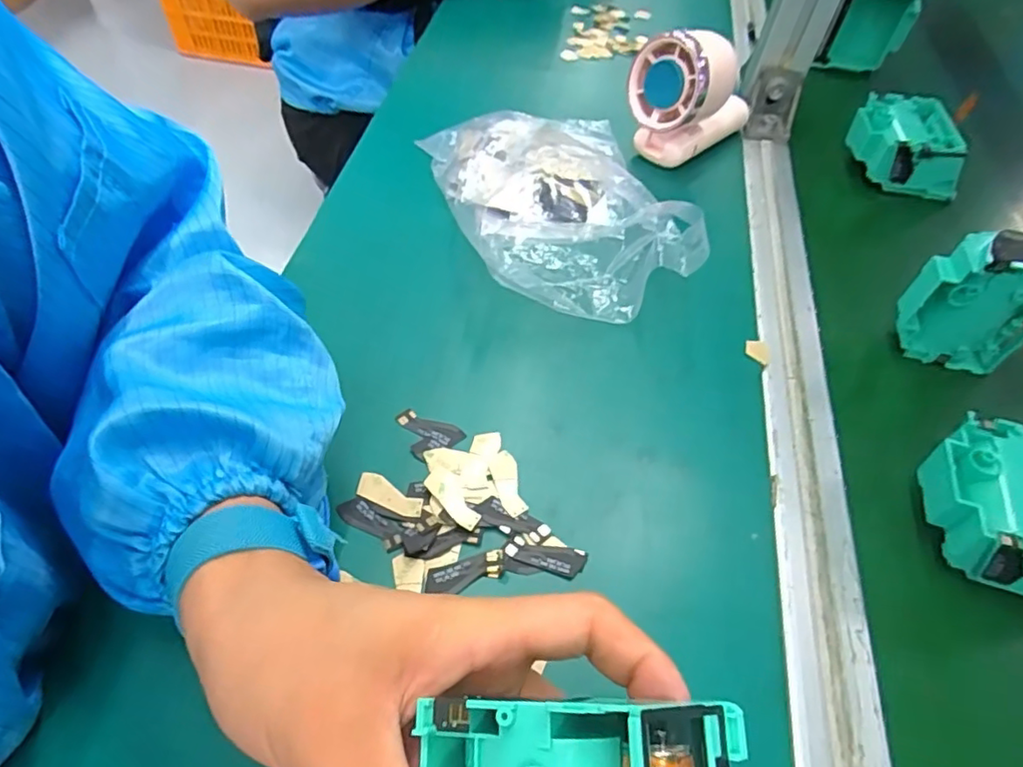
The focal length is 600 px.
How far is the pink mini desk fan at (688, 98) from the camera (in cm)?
44.5
